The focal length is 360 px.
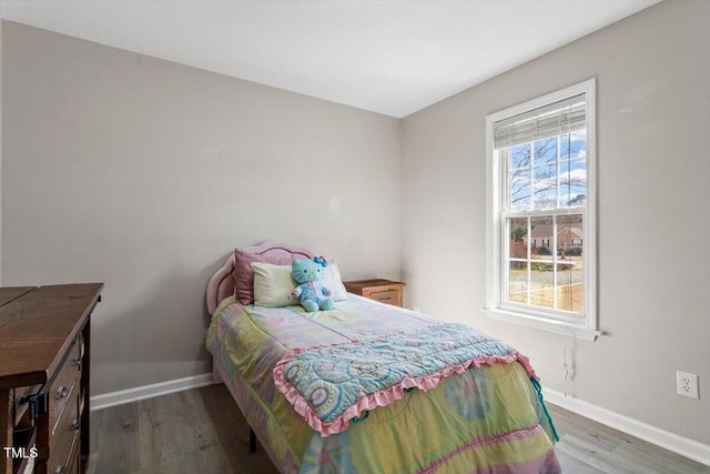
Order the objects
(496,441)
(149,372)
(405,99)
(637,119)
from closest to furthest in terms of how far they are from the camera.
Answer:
(496,441) → (637,119) → (149,372) → (405,99)

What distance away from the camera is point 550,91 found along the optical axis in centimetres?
265

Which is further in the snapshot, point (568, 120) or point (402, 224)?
point (402, 224)

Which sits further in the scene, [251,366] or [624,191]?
[624,191]

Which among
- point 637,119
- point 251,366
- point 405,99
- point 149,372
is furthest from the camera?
point 405,99

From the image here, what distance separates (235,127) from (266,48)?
2.42ft

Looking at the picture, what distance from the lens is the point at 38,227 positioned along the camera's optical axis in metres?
2.35

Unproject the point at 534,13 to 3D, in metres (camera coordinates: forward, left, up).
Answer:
(2.20, -1.10, 1.37)

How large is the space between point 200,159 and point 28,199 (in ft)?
3.64

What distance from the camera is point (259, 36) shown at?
2457 mm

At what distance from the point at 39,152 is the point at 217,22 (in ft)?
4.76

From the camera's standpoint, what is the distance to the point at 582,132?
2516mm

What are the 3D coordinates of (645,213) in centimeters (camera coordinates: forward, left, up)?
(217, -176, 14)

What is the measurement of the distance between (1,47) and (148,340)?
2.13 m

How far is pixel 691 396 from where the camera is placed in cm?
198

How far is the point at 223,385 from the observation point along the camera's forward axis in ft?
9.47

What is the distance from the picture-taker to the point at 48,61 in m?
2.39

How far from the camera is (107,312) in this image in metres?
2.56

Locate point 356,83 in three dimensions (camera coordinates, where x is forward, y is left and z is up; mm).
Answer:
(3213, -15, 1372)

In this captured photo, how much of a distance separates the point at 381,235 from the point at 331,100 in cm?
151

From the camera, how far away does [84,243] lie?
8.16 feet

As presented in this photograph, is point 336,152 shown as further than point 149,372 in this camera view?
Yes

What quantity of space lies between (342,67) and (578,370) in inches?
113
